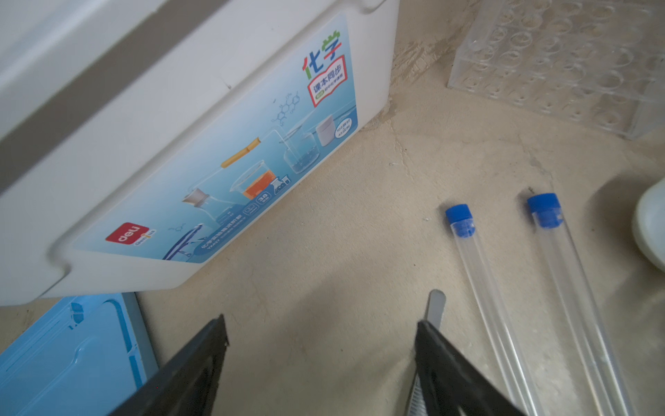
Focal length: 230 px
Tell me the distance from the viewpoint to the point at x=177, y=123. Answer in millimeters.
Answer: 105 millimeters
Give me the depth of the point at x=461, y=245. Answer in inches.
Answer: 6.7 inches
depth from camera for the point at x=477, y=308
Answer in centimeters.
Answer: 15.8 centimeters
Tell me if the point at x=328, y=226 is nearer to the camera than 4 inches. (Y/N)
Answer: N
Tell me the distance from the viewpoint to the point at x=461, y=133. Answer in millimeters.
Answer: 201 millimeters
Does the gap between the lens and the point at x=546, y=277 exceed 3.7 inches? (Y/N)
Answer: Y
